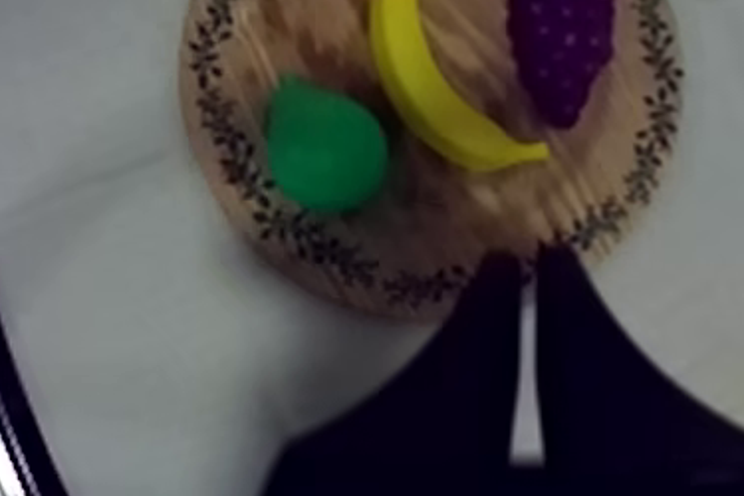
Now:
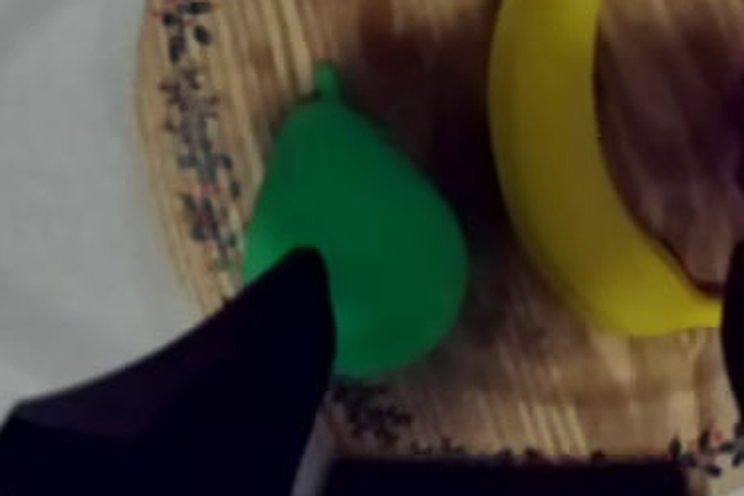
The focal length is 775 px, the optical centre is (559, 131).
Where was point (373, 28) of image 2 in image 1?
[307, 52]
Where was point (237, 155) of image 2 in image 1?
[247, 131]
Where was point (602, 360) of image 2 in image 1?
[479, 202]
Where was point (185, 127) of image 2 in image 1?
[215, 122]
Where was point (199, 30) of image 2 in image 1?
[214, 69]
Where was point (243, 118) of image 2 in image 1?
[247, 110]
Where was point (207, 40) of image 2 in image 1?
[219, 73]
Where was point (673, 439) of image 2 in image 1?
[538, 240]
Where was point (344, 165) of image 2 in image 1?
[312, 97]
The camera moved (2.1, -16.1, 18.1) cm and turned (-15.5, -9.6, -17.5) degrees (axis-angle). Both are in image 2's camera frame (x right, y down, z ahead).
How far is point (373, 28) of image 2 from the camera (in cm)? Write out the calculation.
Same point in image 1: (307, 52)
Lens distortion: too large to triangulate
Depth by eye ≈ 23.6 cm
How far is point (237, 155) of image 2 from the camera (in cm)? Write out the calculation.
Same point in image 1: (247, 131)
Lens distortion: too large to triangulate
Depth by eye ≈ 23.1 cm
